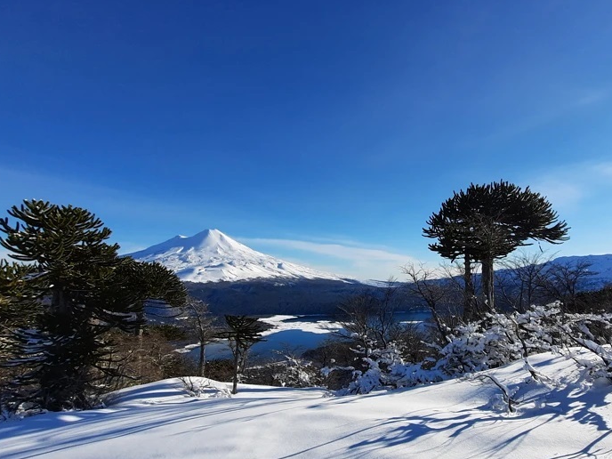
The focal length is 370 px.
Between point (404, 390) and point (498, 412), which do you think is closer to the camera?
point (498, 412)

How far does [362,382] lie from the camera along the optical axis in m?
6.71

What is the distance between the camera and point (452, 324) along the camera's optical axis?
1304 centimetres

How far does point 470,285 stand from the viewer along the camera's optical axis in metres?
11.9

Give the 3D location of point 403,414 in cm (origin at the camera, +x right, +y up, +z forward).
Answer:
(105, -195, 366)

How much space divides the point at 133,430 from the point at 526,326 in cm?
531

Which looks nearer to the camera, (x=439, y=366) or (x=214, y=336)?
(x=439, y=366)

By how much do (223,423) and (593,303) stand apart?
18265mm

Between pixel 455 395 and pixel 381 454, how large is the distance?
2146mm

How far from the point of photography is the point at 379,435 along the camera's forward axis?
3034 mm

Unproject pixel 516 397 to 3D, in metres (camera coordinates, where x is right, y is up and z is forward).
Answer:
(2.50, -2.00, 3.86)

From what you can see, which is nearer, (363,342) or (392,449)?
(392,449)

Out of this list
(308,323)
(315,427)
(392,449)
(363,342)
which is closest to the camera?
(392,449)

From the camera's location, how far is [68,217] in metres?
13.4

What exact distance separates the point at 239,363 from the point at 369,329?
40.3ft

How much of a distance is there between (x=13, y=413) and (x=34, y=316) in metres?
2.66

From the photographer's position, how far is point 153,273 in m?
16.6

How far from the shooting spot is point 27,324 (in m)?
12.6

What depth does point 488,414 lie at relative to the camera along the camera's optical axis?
3.43 meters

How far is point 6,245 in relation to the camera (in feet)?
41.3

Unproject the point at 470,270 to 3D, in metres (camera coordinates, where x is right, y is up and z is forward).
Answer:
(6.04, -1.53, 12.32)

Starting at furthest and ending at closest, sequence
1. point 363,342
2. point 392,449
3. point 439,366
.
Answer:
1. point 363,342
2. point 439,366
3. point 392,449

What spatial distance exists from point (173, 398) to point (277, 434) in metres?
9.12
